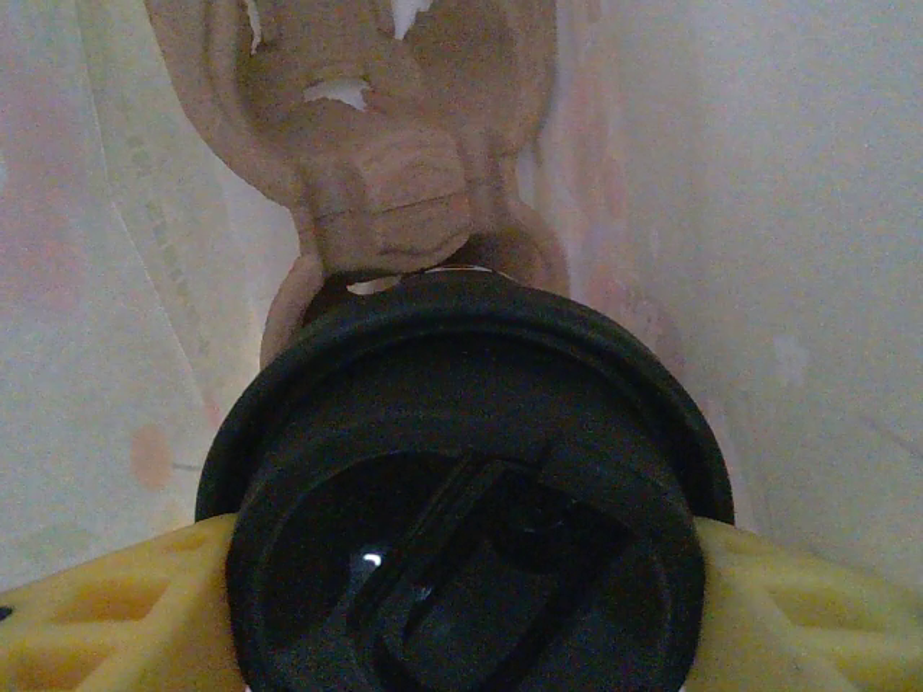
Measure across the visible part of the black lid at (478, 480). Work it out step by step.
Actual size ~ 8.5 cm
Endpoints: (202, 482), (727, 480)
Apparent size = sqrt((727 - 202)**2 + (482 - 480)**2) = 525 px
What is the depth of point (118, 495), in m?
0.24
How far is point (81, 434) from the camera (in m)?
0.22
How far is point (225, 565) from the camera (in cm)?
7.9
